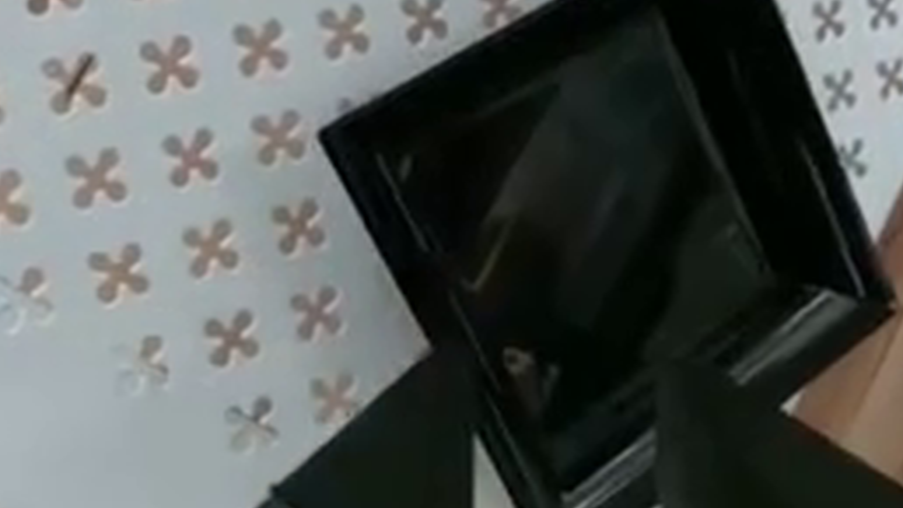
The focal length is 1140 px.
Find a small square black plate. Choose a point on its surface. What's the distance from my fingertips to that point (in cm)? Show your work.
Where the fingertips would meet: at (588, 414), depth ≈ 11.0 cm
Small square black plate: at (600, 243), depth ≈ 15.2 cm
Ahead = object depth − fingertip depth = 15.2 − 11.0 = 4.2 cm
Right of the fingertips ≈ 0.6 cm
Down from the fingertips ≈ -1.5 cm
Straight-line distance = √(ahead² + right² + down²) = √(4.2² + 0.6² + (-1.5)²) = 4.5 cm
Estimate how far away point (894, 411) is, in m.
0.375
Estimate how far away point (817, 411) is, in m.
0.360
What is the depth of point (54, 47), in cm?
12.9
